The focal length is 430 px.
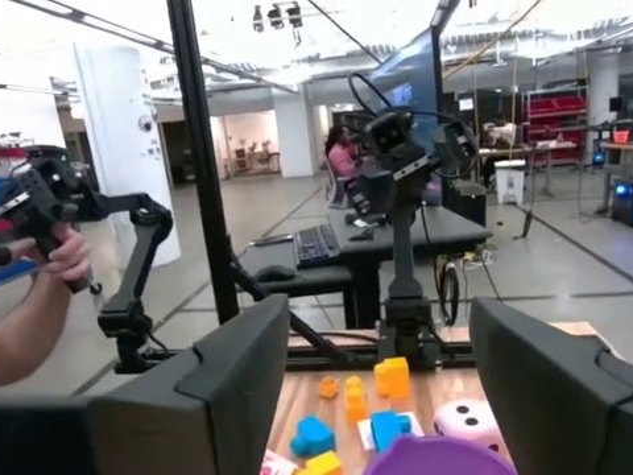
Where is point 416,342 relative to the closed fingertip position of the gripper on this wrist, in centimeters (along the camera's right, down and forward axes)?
(18.2, 19.0, 73.6)

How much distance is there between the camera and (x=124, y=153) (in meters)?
3.947

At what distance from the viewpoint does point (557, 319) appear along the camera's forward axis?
2755 mm

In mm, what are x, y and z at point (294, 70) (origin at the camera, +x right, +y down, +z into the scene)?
(-266, -2113, 5470)

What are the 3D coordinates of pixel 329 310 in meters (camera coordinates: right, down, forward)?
(0.089, 0.489, 2.873)

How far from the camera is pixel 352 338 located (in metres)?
0.975

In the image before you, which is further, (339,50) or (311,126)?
(311,126)

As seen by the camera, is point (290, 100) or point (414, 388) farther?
point (290, 100)

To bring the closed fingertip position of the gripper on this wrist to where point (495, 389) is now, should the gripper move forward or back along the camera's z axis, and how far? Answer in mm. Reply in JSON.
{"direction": "back", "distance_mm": 19}

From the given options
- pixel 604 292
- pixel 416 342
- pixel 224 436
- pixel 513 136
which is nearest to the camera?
pixel 224 436

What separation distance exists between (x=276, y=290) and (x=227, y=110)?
16.081 feet

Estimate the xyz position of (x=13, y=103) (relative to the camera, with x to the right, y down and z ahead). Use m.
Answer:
(-3.369, -1.494, 4.969)

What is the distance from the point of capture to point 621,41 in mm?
5020

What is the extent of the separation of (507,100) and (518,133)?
1.468 feet

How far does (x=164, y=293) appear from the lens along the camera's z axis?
12.959 feet

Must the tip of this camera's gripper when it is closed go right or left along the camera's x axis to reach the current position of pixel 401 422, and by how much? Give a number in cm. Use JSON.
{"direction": "right", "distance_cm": 11.0}

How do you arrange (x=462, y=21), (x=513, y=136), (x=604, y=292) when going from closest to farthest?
(x=604, y=292) → (x=462, y=21) → (x=513, y=136)

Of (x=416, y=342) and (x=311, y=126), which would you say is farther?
(x=311, y=126)

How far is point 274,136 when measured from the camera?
570.5 cm

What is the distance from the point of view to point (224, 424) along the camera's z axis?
6.6cm

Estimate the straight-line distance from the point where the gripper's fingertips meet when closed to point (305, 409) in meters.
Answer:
0.711

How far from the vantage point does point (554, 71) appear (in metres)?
5.242

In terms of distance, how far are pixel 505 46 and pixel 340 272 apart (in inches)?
203.75

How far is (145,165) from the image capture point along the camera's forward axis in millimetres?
4039

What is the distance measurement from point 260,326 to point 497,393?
5.2 centimetres

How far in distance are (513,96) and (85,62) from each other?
4.716 m

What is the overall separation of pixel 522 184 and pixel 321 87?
2948 millimetres
